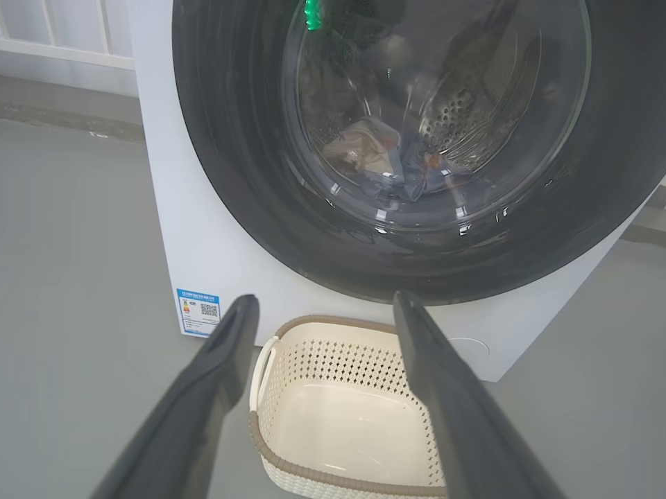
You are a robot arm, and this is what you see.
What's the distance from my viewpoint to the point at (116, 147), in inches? 40.6 in or so.
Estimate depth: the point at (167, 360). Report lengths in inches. Roughly 21.9 in from the viewpoint.
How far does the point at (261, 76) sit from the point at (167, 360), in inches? Around 18.3 in.
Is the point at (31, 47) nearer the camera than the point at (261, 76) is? No
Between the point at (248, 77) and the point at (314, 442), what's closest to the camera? The point at (248, 77) is the nearer one.
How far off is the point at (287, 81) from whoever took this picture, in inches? Roughly 13.4 in from the viewpoint.
